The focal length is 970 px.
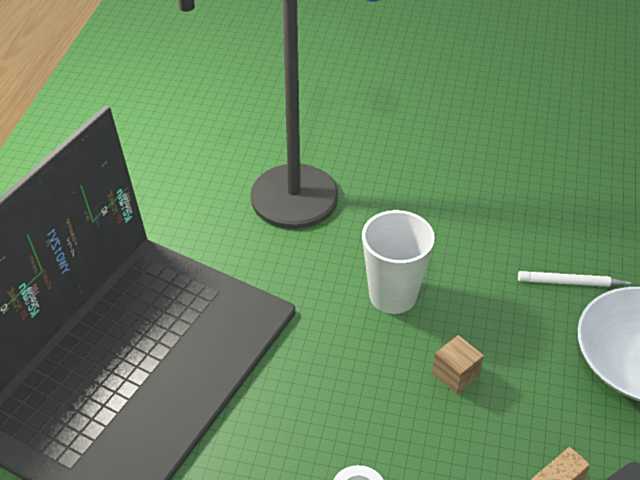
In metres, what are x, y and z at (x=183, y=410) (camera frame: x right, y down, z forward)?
(-0.141, 0.176, 1.005)

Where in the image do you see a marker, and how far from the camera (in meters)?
(569, 279), 1.132 meters

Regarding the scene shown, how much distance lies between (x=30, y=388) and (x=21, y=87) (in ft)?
4.950

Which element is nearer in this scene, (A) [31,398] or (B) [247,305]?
(A) [31,398]

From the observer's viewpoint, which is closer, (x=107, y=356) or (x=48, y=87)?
(x=107, y=356)

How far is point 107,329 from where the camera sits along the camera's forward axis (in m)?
1.077

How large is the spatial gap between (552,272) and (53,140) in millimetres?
680

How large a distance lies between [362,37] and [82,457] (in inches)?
31.30

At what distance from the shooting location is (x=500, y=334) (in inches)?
42.87

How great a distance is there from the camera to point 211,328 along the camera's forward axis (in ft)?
3.540

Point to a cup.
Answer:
(396, 243)

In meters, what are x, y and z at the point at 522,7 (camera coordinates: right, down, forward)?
(0.321, -0.368, 1.539)

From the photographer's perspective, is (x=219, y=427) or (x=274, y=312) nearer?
(x=219, y=427)

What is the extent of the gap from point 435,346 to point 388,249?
12.4 centimetres

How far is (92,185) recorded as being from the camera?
105.2 centimetres

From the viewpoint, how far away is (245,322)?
1.085 meters

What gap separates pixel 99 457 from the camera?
38.06 inches

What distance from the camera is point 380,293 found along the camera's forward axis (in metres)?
1.085

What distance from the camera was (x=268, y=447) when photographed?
989 millimetres
